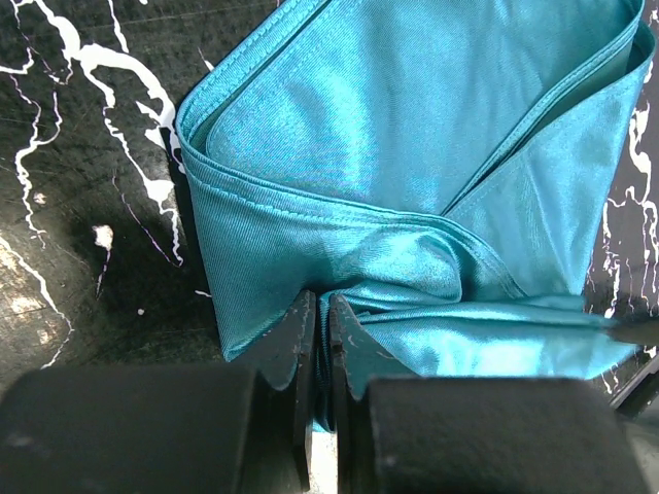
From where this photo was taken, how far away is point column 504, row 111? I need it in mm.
roughly 185 mm
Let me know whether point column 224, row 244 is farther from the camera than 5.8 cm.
yep
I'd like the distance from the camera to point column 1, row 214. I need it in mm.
roughly 105 mm
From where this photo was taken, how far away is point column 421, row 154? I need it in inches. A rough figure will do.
roughly 7 in
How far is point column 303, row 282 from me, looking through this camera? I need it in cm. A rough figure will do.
roughly 15 cm
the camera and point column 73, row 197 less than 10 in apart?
yep
